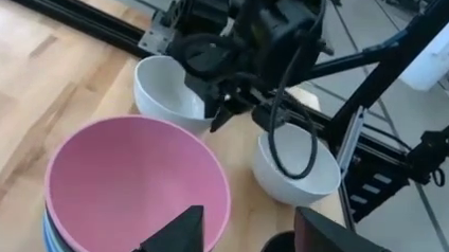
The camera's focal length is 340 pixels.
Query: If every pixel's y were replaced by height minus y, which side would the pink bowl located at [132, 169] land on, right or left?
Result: left
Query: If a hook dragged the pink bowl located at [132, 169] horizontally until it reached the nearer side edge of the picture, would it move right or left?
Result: left
